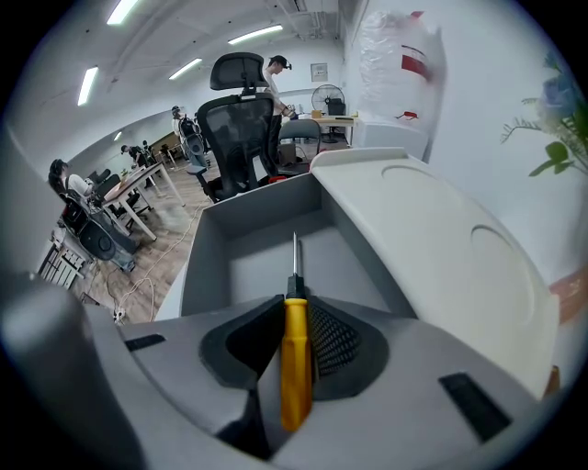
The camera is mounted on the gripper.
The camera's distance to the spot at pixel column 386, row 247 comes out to 6.5cm.
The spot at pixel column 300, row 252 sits 14.9cm from the camera.
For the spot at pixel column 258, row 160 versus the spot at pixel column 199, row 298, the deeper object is the spot at pixel column 258, row 160.
